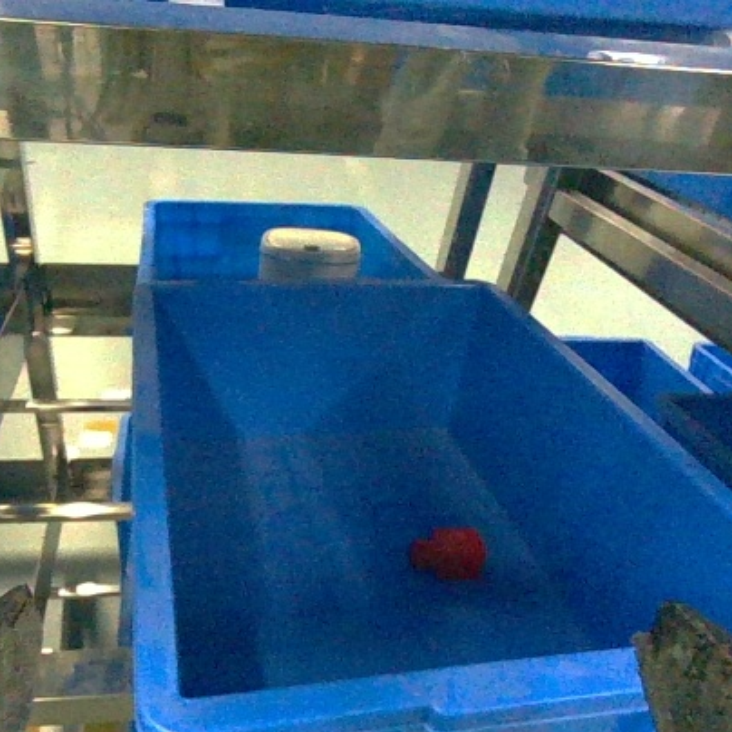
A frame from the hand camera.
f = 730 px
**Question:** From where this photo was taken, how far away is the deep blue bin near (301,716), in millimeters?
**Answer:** 281 millimeters, roughly.

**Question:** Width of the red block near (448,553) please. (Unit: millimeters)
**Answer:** Approximately 42 millimeters.

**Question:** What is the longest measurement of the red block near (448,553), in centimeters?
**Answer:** About 6.2 centimeters.

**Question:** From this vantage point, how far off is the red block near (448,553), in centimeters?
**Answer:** Roughly 59.2 centimeters from the viewpoint.

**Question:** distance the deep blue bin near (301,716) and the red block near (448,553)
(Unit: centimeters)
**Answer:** About 33.9 centimeters.

